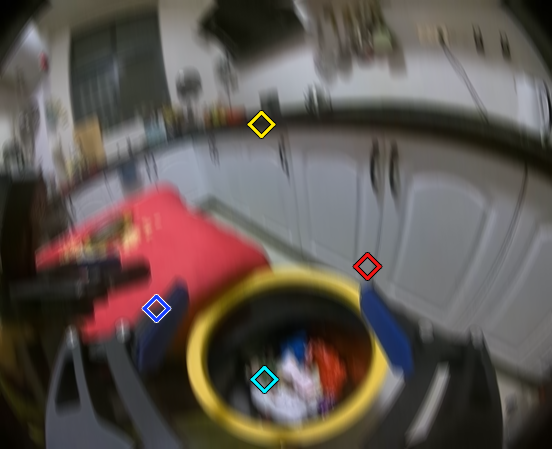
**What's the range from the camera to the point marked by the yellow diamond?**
0.822 m or so.

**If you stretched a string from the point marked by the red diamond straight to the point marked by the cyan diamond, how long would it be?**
Close to 0.540 m.

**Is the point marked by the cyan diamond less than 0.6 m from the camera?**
Yes.

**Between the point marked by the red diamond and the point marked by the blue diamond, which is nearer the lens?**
The point marked by the blue diamond is closest.

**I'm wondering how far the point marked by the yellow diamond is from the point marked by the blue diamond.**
About 0.876 m apart.

